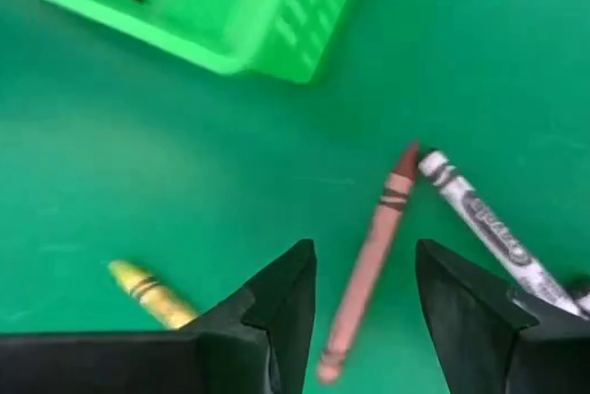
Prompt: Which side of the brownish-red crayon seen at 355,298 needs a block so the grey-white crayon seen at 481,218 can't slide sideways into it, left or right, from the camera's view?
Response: Right

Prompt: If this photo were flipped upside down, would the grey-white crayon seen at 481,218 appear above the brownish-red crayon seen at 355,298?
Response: No

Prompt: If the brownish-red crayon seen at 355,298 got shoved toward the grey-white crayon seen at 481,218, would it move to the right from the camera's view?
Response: Yes

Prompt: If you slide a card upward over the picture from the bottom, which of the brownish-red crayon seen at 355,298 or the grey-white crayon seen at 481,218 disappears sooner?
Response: The brownish-red crayon

